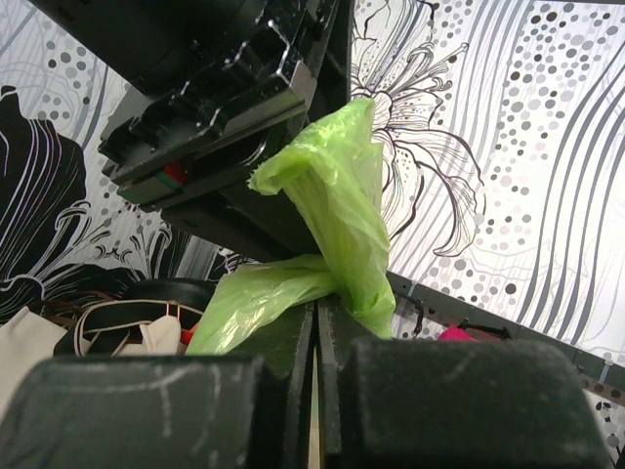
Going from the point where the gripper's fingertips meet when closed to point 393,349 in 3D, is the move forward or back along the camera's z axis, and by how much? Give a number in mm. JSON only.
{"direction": "back", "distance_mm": 115}

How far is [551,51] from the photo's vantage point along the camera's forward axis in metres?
0.590

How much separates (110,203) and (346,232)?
62.4 cm

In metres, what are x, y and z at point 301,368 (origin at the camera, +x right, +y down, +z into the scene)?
(-0.002, 0.024, 0.070)

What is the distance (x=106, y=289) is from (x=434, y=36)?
0.742m

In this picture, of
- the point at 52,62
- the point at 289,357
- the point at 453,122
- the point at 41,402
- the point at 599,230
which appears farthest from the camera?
the point at 453,122

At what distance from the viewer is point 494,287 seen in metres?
0.578

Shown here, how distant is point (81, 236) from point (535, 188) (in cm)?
71.3

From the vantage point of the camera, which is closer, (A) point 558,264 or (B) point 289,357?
(B) point 289,357

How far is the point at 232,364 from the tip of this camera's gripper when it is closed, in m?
0.116

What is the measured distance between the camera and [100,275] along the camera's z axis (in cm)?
65.2

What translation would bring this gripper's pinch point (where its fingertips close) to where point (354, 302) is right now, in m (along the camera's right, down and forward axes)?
(0.012, 0.000, -0.036)

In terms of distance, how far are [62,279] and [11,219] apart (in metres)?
0.129

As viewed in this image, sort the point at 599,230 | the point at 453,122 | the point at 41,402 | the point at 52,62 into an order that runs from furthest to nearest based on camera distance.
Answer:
the point at 453,122 > the point at 599,230 > the point at 52,62 > the point at 41,402

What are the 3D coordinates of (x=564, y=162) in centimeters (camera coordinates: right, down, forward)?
(37.4, -11.5, 55.9)

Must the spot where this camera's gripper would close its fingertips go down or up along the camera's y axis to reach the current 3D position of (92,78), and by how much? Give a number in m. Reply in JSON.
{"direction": "up", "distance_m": 0.244}

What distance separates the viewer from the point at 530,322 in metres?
0.551

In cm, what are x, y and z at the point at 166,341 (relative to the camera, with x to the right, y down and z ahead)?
(-20.6, 14.1, 52.6)

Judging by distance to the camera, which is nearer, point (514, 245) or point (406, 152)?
point (514, 245)

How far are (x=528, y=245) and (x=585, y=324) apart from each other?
0.131 metres

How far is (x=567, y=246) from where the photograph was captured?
0.544 meters

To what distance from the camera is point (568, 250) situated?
0.543m

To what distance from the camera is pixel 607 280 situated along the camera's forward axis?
0.519m

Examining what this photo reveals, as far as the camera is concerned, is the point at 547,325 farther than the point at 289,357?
Yes

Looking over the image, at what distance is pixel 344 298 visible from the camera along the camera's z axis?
0.377 ft

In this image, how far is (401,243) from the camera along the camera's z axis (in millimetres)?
648

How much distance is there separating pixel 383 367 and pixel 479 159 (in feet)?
2.138
